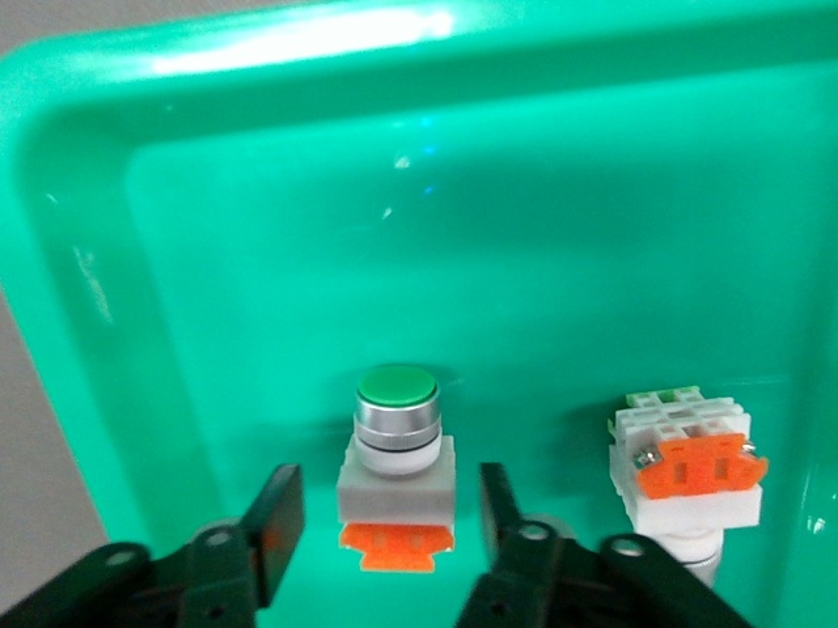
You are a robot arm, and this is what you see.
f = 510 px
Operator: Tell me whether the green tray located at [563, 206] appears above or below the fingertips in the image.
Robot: Above
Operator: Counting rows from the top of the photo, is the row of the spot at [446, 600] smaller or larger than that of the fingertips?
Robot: Larger
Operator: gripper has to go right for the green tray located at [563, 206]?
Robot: Yes
